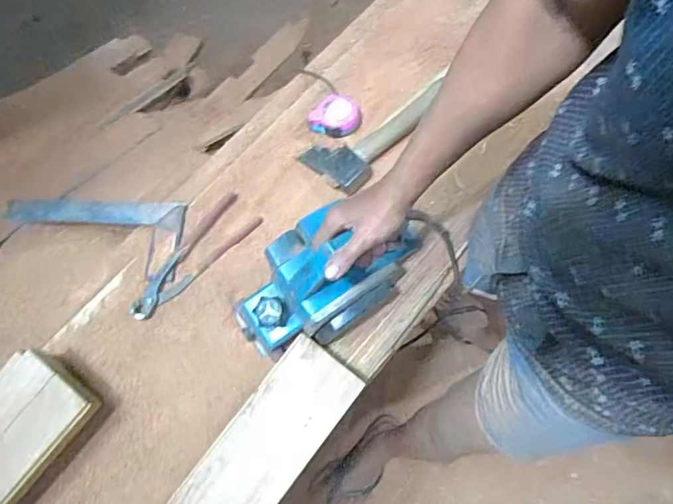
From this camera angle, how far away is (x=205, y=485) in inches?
23.92

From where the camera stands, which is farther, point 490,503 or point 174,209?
point 490,503

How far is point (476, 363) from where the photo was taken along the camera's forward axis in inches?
51.56

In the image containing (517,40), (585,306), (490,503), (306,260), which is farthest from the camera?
(490,503)

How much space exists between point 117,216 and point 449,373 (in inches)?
37.08

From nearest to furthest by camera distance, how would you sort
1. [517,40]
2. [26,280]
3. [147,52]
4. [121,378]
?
[517,40] → [121,378] → [26,280] → [147,52]

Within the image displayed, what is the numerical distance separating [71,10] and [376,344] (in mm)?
2098

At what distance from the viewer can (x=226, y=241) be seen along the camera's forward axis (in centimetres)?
72.1

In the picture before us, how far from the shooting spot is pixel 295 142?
0.772 m

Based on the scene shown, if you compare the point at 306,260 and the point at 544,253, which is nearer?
the point at 544,253

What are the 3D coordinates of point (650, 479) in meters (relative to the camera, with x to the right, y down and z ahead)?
(0.808, 0.587, 1.248)

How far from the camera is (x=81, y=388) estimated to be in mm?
615

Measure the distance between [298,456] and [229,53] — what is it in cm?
192.2

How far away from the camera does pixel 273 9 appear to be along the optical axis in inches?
84.06

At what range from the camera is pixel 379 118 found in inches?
30.99

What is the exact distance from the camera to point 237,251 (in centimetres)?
72.0

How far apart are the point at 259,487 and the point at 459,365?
2.735ft

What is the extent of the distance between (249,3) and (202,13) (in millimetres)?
214

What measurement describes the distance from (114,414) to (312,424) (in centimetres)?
27.6

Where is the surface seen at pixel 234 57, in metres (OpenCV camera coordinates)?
(-0.449, -0.858, 2.120)

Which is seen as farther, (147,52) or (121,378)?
(147,52)

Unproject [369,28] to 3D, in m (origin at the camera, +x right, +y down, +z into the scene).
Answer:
(0.058, -0.394, 0.848)

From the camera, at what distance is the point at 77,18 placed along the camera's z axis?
2.039 m
